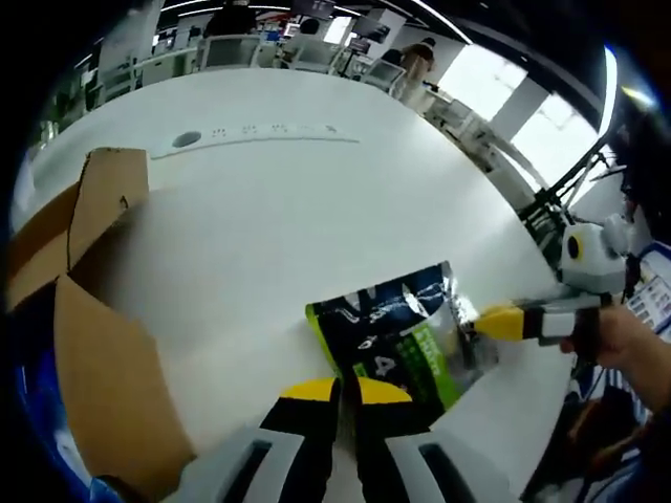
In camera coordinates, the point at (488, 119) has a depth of two hundred seventy-three centimetres.
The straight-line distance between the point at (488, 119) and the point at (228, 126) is four hundred sixty centimetres.
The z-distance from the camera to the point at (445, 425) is fourteen centimetres.
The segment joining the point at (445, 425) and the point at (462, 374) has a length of five centimetres.
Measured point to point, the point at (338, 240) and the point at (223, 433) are seventeen centimetres apart.
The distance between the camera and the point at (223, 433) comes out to nine centimetres.
